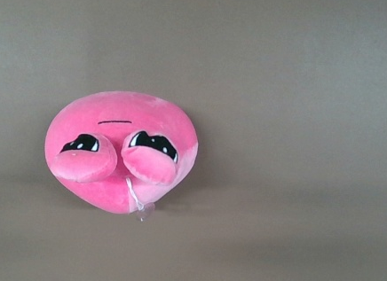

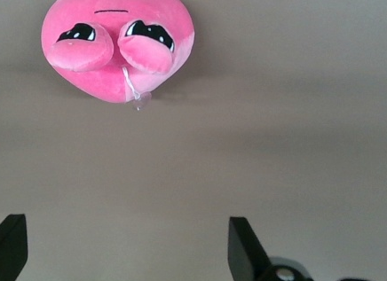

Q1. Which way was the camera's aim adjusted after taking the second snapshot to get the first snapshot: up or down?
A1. Up

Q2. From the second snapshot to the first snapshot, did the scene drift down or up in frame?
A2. Down

